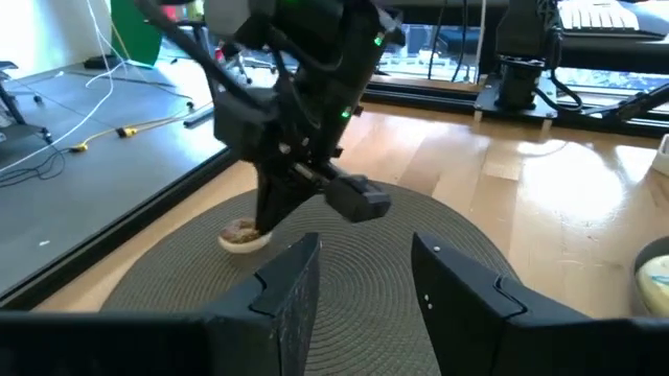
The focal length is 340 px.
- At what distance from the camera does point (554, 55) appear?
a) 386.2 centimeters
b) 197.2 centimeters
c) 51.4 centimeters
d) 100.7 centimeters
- c)
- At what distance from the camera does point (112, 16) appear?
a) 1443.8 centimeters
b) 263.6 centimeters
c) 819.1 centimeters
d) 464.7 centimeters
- d)
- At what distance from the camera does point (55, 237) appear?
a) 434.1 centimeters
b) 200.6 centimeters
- b)
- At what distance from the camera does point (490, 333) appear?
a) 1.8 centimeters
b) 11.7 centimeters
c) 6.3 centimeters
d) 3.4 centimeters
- c)
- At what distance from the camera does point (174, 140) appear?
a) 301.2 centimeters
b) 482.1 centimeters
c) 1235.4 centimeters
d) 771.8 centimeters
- a)
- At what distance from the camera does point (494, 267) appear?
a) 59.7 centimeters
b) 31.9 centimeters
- b)
